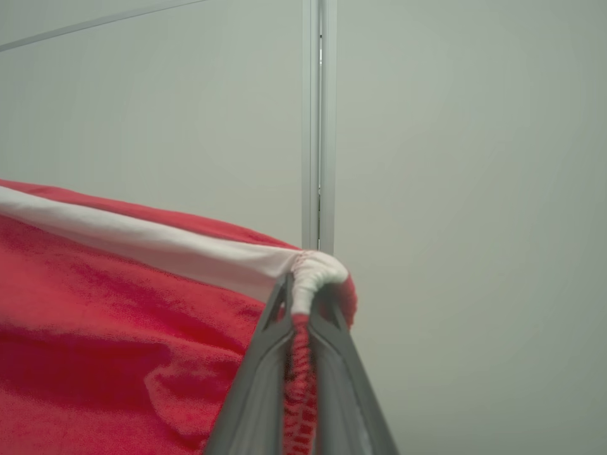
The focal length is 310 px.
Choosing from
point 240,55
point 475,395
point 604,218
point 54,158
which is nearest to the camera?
point 604,218

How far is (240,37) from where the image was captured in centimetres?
73.1

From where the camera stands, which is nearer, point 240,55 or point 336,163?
point 336,163

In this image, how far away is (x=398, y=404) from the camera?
25.10 inches

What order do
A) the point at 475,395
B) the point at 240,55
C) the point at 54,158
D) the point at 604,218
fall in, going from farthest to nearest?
the point at 54,158 → the point at 240,55 → the point at 475,395 → the point at 604,218

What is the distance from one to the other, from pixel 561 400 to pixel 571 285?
22.3 cm

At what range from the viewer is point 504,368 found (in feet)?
1.93

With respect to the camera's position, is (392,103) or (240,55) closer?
(392,103)

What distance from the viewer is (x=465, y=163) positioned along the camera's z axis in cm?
60.8

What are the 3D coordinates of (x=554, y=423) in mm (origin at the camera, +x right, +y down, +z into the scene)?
(483, 375, 564)

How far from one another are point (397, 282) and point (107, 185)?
775 millimetres

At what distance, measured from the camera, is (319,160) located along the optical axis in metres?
0.69

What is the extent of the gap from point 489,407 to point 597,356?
0.707ft

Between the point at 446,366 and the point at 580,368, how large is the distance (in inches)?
9.26

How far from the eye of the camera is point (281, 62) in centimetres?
70.7

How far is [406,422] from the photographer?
24.94 inches

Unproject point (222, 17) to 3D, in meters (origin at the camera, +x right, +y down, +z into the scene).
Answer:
(-0.187, -0.481, 0.742)

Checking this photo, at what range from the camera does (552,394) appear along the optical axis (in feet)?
1.85

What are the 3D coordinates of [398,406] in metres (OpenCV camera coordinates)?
(0.201, 0.380, 0.637)

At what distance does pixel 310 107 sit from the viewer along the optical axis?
691 millimetres

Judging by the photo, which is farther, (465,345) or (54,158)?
(54,158)

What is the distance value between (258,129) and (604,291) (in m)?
0.74

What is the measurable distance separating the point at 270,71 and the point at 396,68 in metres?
0.27
